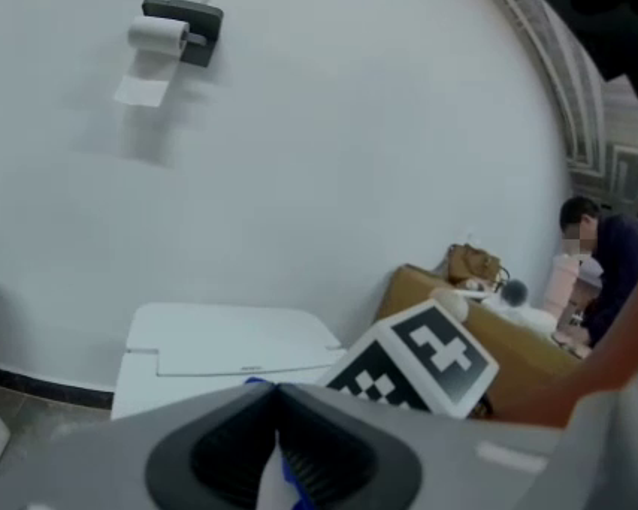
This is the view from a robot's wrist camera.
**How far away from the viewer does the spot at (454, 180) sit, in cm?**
88.8 centimetres

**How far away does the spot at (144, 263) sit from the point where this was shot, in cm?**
43.0 centimetres

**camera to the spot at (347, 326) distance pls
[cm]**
79.9 centimetres

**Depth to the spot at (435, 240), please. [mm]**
915 millimetres

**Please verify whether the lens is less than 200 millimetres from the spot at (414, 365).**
yes

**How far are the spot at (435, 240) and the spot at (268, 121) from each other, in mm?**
771 millimetres

